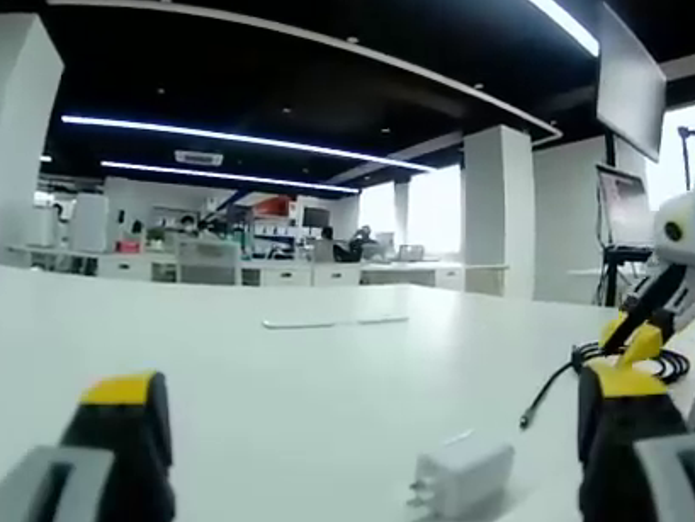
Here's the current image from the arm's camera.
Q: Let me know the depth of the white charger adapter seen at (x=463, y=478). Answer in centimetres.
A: 14.5 centimetres.
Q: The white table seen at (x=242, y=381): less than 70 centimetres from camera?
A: Yep.
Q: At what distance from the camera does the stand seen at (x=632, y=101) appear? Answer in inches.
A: 28.6 inches.
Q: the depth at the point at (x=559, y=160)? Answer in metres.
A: 4.980 metres.
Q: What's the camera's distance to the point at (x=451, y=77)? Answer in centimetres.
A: 344.8 centimetres.
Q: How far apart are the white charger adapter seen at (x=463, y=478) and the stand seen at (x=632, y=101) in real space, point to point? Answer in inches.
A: 44.4 inches.
